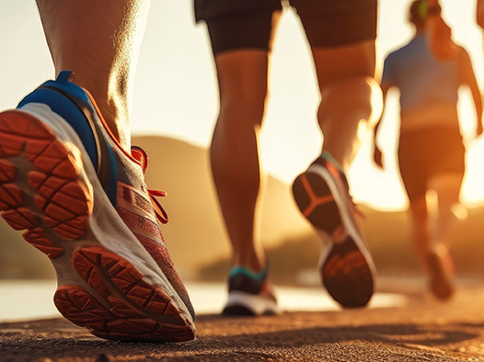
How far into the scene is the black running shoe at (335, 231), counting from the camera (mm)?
about 1233 mm
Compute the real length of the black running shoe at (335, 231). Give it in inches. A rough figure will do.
about 11 in
